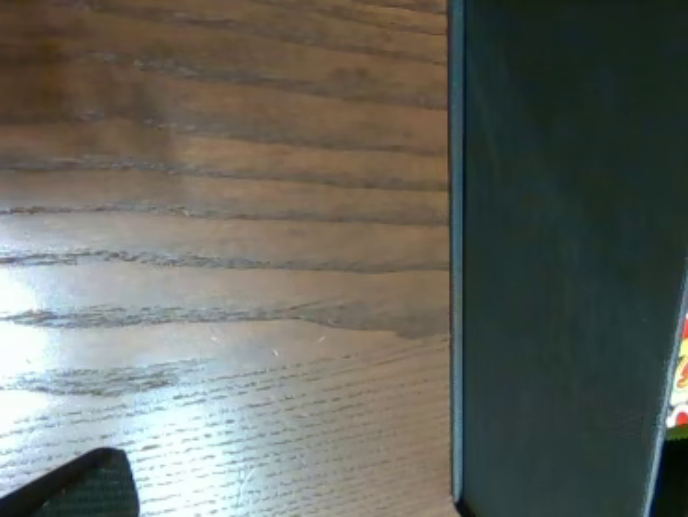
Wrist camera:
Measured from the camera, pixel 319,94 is 15.0 centimeters away.
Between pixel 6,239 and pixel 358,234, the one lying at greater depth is pixel 358,234.
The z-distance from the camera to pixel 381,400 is 19.3 centimeters.
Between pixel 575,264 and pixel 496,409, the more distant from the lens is pixel 496,409.
